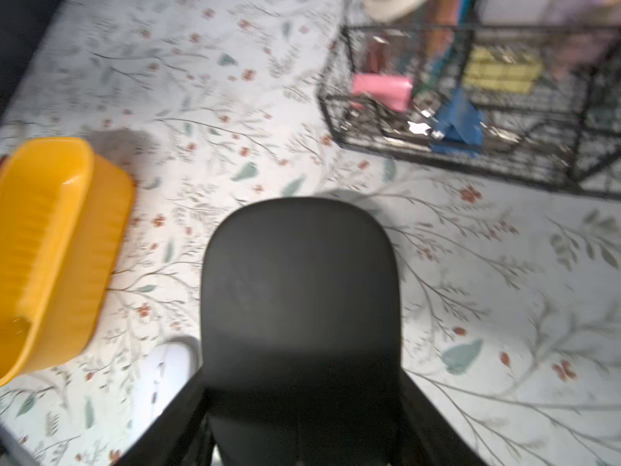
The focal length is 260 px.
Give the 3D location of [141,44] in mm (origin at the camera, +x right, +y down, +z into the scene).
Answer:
(-271, -280, 404)

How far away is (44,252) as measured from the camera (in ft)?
1.133

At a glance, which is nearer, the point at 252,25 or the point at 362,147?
the point at 362,147

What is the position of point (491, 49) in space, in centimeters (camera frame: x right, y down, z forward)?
(12.7, -12.0, 18.5)

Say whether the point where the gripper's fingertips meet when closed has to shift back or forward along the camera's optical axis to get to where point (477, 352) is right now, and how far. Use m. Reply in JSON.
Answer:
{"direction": "forward", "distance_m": 0.099}

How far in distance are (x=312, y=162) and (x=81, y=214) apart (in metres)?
0.239

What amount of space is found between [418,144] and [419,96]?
0.037 m

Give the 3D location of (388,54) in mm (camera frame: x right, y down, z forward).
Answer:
(64, -136, 213)

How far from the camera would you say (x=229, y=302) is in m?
0.070

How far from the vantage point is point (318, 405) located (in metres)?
0.070

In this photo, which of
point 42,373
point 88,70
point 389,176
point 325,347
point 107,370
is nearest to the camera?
point 325,347

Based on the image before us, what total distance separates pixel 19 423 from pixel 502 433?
1.611 feet

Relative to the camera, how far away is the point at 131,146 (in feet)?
1.162

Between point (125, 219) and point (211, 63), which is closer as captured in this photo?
point (125, 219)

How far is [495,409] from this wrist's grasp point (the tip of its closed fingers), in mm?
170

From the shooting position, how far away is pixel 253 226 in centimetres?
7.1

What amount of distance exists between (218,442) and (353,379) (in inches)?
1.66

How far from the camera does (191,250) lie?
286 millimetres

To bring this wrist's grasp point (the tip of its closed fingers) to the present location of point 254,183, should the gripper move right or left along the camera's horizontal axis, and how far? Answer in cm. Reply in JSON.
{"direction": "left", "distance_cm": 6.0}

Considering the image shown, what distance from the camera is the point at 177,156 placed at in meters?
0.325

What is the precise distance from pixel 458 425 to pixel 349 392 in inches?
1.15

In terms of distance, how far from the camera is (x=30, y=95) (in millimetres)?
471

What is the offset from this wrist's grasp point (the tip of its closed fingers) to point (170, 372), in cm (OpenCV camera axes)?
(-12.6, 7.0, 14.1)

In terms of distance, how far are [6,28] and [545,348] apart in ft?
2.975

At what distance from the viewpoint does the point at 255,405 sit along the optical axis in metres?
0.071

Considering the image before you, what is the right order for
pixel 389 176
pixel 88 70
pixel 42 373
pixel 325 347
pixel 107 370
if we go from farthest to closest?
1. pixel 88 70
2. pixel 42 373
3. pixel 107 370
4. pixel 389 176
5. pixel 325 347

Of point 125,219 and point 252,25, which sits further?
point 252,25
